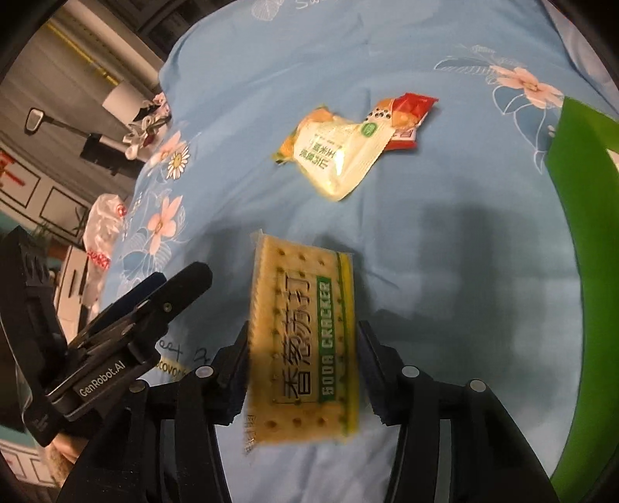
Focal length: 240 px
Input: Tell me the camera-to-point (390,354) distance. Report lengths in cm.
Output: 8.7 cm.
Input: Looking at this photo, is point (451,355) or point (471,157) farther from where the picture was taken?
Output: Point (471,157).
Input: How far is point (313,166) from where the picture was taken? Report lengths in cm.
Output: 17.8 cm.
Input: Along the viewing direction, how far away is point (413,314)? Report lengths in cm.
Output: 12.3 cm.
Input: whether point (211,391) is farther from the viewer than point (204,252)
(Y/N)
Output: N.
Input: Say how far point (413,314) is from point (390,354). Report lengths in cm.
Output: 4.5 cm.
